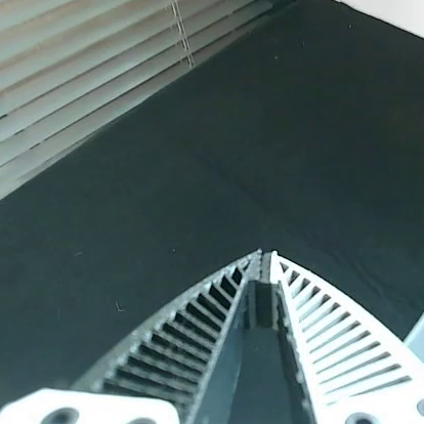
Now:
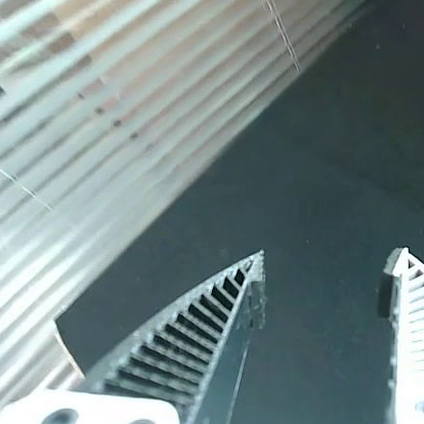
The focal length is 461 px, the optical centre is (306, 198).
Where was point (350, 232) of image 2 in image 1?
[223, 245]
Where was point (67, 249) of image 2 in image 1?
out of view
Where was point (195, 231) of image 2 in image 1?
[44, 223]
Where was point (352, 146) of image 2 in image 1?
[237, 155]
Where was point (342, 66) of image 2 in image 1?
[238, 69]
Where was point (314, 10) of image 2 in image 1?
[217, 6]
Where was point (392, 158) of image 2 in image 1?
[276, 173]
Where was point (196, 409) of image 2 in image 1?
on the gripper
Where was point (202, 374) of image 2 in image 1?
on the gripper
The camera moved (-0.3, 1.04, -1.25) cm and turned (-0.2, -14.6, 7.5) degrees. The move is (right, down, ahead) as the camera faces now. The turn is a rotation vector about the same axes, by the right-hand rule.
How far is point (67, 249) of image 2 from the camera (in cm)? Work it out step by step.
Match in image 1: out of view, so can't triangulate
Depth by eye ≈ 49.0 cm
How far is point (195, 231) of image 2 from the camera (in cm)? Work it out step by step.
Match in image 1: (44, 223)
Lens distortion: small
Without the rotation = (44, 223) rotated by (0.2, 14.6, -7.5) degrees = (187, 242)
Disparity in y = 242 - 231 = 11 px
Pixels from centre = 242 - 198 = 44 px
Depth = (focal length × move down - pixels from centre × move ahead) / disparity = (461 × 1.04 - 44 × (-1.25)) / 11 = (479.44 - (-55)) / 11 = 534.44 / 11 = 48.6 cm
